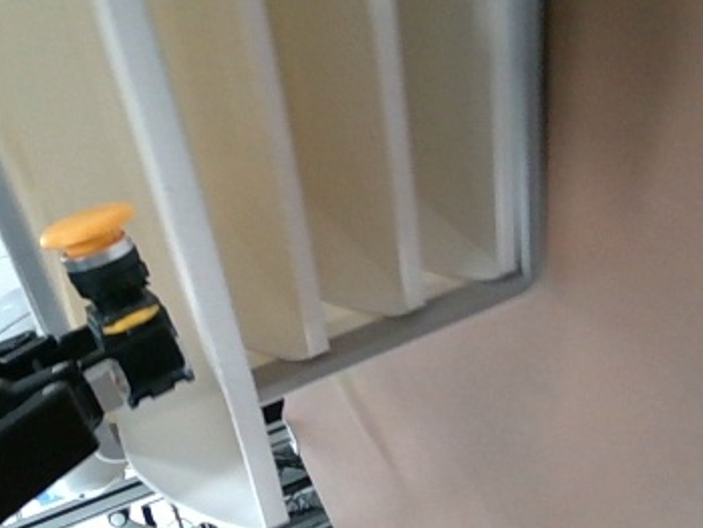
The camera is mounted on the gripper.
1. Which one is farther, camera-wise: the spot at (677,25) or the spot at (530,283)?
the spot at (530,283)
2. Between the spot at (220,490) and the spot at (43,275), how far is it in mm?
132mm
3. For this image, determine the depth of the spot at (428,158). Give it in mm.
501mm
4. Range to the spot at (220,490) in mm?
369mm
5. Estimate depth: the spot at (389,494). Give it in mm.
1020mm
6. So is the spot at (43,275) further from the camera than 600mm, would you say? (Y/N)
N
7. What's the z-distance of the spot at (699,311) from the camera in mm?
379mm
